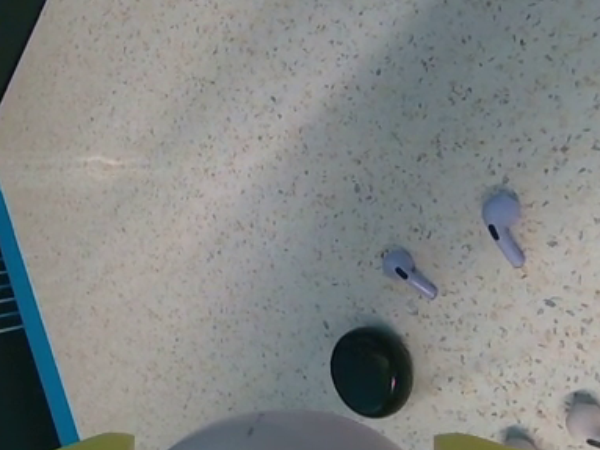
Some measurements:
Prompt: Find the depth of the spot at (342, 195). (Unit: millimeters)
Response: 350

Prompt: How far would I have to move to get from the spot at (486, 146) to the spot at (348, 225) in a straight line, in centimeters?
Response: 9.3

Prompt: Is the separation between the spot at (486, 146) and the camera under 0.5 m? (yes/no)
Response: Yes

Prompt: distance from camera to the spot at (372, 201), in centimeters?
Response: 33.6

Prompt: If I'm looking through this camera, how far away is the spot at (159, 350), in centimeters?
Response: 50.1

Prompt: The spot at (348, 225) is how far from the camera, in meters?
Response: 0.349

